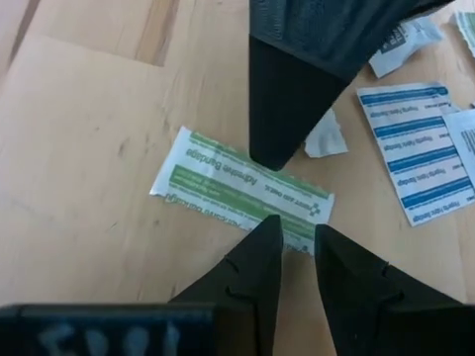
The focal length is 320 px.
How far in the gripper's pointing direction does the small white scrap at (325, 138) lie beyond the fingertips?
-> 30 mm
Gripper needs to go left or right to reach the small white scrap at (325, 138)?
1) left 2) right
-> 2) right
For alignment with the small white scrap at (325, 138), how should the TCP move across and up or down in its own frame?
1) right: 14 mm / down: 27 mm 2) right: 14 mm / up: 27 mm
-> 2) right: 14 mm / up: 27 mm
